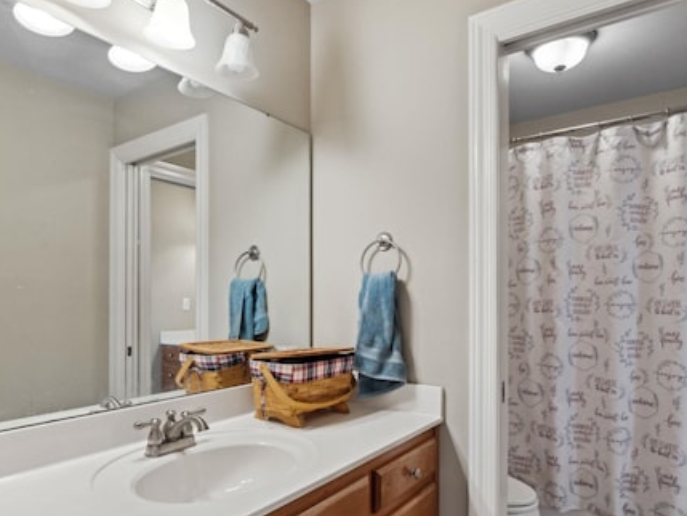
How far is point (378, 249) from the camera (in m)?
1.692
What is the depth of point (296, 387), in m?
1.479
